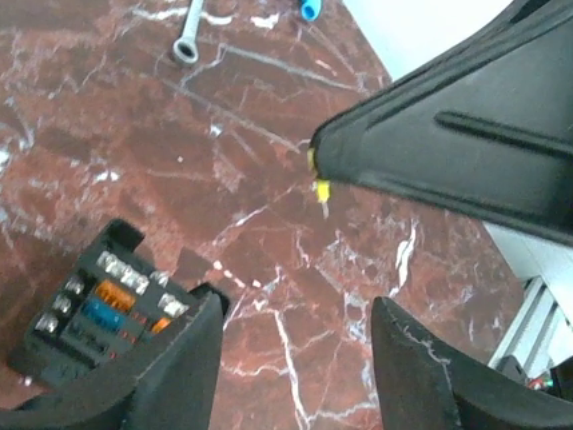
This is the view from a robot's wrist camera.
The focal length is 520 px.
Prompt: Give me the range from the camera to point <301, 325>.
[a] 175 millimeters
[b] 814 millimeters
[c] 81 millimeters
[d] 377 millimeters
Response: d

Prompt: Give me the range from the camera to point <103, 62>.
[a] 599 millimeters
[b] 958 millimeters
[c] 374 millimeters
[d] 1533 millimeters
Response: c

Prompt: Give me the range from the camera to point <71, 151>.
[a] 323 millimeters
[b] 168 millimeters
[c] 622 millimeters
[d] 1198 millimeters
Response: a

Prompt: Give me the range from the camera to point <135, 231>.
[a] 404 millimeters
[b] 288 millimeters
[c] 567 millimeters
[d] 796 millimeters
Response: b

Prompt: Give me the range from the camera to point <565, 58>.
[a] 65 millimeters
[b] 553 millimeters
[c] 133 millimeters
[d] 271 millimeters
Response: c

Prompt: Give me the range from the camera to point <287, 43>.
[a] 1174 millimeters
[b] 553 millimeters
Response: b

